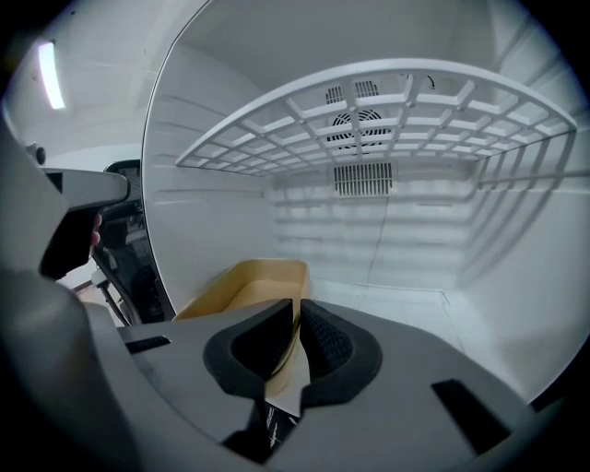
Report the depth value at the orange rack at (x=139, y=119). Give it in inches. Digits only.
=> Not found.
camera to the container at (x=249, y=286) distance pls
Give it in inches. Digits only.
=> 7.3
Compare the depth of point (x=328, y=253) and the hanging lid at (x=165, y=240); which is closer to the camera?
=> Not in this picture.
